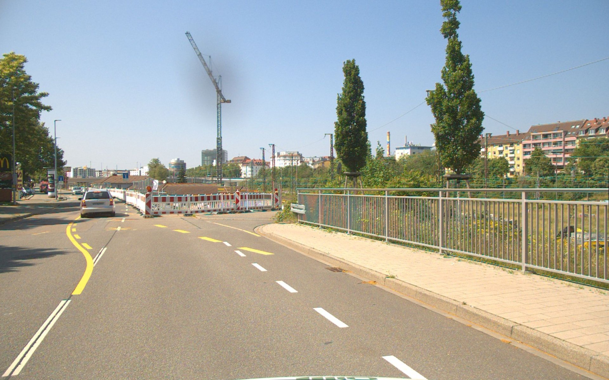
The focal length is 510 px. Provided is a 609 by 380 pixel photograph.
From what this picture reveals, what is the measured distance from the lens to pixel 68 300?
7163 mm

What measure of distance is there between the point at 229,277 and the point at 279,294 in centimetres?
177

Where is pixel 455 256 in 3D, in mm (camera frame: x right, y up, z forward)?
(2879, -1317, 10117)

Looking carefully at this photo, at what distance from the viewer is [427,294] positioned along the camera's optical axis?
7.05 m

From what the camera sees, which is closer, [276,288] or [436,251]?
[276,288]

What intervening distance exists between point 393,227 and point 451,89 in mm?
3743

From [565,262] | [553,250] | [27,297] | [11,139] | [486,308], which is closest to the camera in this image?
[486,308]

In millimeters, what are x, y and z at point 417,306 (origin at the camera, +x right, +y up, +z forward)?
(1411, -1496, 6713)

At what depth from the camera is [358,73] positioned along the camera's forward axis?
66.1 feet

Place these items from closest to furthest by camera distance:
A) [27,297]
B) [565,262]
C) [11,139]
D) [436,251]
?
[27,297]
[565,262]
[436,251]
[11,139]

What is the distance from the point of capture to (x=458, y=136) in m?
13.2

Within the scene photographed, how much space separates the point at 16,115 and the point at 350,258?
48.1 m

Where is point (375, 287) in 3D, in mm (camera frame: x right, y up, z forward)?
(1022, -1494, 7994)

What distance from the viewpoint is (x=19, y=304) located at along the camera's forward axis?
701 cm

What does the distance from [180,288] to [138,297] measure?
30.3 inches

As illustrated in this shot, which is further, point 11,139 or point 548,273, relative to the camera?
point 11,139

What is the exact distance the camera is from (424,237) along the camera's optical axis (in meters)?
13.1

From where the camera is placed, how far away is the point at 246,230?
17.6 metres

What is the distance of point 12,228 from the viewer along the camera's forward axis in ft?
71.0

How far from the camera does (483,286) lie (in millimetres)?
7183

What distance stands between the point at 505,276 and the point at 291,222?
42.9 ft

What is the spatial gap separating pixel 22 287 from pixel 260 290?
3888 mm
